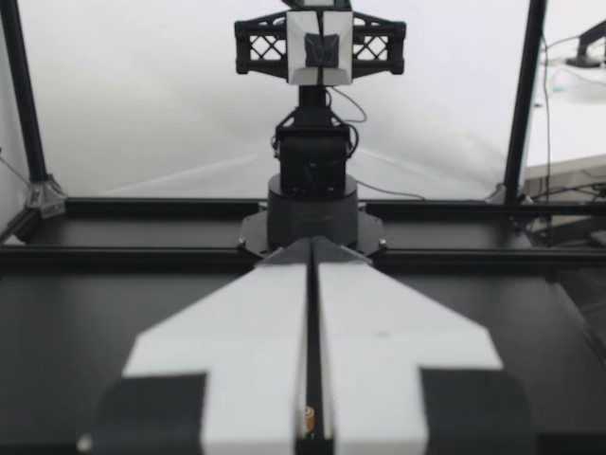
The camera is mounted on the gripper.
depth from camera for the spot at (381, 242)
Approx. 78 centimeters.
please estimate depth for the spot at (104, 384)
Approx. 58 centimeters.
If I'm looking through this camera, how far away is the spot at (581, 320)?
Approx. 67 centimeters.
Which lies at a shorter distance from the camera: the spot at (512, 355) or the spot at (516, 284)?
The spot at (512, 355).
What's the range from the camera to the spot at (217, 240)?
Approx. 84 centimeters.
